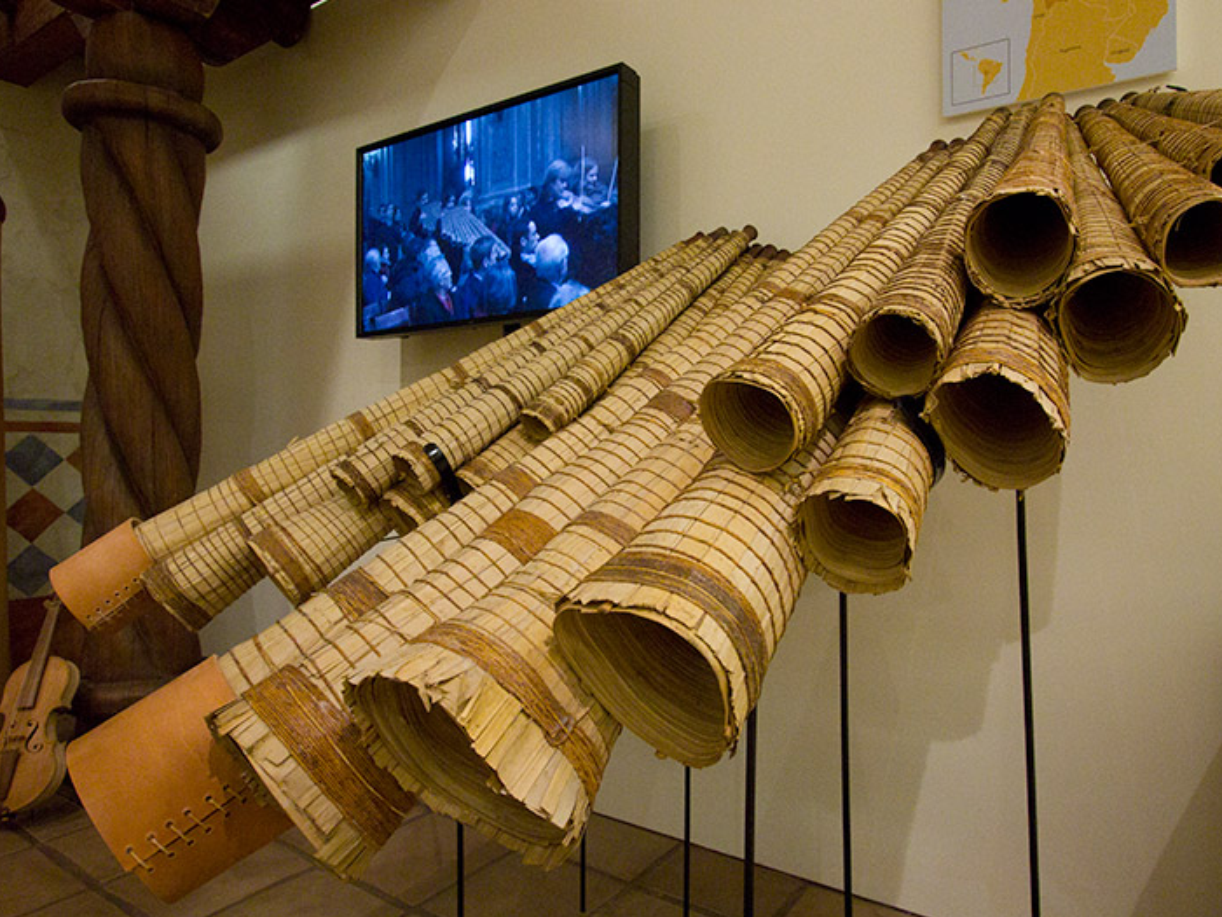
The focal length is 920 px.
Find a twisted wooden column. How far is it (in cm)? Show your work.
Position in the image: (142, 299)
Edges: (126, 697), (142, 16)
Apparent span = √((142 − 126)² + (697 − 16)²) = 681 px
Physical span ≈ 191.4 cm
Depth = focal length × physical span ÷ apparent span = 920 × 191.4 ÷ 681 = 258.6 cm
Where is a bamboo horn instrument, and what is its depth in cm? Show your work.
Position in the image: (482, 565)
Edges: (267, 779), (917, 161)
Apparent span = √((917 − 267)² + (779 − 161)²) = 897 px
Physical span ≈ 84.7 cm
Depth = focal length × physical span ÷ apparent span = 920 × 84.7 ÷ 897 = 86.9 cm
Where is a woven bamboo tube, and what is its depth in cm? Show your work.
Position in the image: (472, 563)
Edges: (252, 762), (917, 159)
Apparent span = √((917 − 252)² + (762 − 159)²) = 898 px
Physical span ≈ 87.6 cm
Depth = focal length × physical span ÷ apparent span = 920 × 87.6 ÷ 898 = 89.7 cm
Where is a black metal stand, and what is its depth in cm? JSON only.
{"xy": [749, 814], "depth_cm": 109.3}
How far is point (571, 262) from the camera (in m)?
2.285
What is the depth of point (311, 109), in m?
3.351
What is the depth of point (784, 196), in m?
2.170
